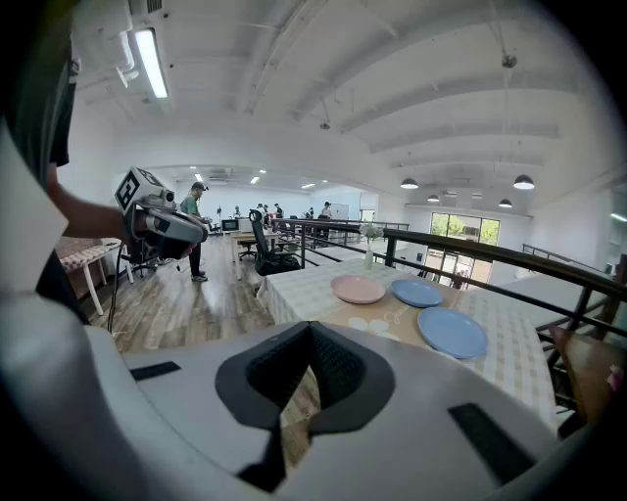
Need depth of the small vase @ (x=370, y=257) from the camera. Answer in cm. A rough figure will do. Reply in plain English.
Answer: The estimated depth of the small vase @ (x=370, y=257) from the camera is 93 centimeters.
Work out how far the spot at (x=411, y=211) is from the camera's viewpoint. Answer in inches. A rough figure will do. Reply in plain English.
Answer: Along the camera's viewing axis, the spot at (x=411, y=211) is 229 inches out.
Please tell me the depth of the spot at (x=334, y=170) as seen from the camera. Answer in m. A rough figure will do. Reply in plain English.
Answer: The range from the camera to the spot at (x=334, y=170) is 4.30 meters.
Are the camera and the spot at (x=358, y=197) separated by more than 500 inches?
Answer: No
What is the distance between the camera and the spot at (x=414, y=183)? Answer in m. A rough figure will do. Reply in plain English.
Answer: In camera coordinates, the spot at (x=414, y=183) has a depth of 3.51 meters.
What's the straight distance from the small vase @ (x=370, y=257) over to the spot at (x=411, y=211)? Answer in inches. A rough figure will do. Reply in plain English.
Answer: The distance from the small vase @ (x=370, y=257) to the spot at (x=411, y=211) is 262 inches.
